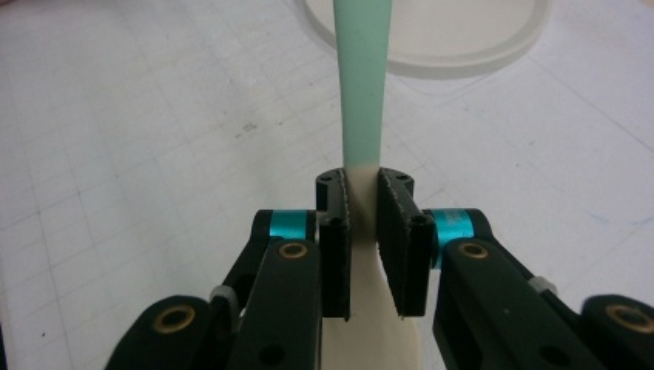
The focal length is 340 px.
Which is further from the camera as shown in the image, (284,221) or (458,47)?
(458,47)

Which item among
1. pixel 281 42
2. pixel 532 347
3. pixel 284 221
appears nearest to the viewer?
pixel 532 347

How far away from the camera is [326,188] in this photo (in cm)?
9.6

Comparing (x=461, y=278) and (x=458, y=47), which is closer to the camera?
(x=461, y=278)

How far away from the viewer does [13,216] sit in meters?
0.20

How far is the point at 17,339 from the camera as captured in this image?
6.58 inches

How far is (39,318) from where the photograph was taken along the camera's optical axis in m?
0.17

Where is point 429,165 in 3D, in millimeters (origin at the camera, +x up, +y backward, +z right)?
(12, -212, 65)

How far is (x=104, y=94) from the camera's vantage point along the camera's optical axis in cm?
24.3

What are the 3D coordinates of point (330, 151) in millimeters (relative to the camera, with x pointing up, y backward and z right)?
(21, -218, 2)

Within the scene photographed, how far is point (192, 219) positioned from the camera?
0.644 feet

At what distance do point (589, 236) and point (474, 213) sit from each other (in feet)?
0.51

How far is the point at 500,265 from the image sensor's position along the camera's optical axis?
6.3 cm

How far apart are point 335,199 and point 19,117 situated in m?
0.27

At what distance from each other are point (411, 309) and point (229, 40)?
0.26m

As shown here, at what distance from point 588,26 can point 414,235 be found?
0.31 meters

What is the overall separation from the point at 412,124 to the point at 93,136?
0.711ft

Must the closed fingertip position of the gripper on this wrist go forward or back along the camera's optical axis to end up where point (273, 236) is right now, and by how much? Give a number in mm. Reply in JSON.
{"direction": "back", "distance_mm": 29}

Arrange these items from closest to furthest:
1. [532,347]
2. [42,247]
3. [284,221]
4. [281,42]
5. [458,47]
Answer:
[532,347]
[284,221]
[42,247]
[458,47]
[281,42]

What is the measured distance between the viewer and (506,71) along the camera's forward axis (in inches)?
9.81

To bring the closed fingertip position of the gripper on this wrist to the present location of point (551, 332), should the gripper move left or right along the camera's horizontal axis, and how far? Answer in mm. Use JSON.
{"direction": "right", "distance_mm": 24}

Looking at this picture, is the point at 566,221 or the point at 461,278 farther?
the point at 566,221

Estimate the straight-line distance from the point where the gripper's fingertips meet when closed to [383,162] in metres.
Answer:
0.11

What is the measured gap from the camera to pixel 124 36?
0.27 m

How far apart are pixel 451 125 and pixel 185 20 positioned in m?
0.23

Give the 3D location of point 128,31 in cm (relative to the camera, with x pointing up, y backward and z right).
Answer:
(12.7, -27.6, -16.5)

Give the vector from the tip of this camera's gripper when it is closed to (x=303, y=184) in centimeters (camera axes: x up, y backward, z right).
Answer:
(0.7, -9.4, -2.4)
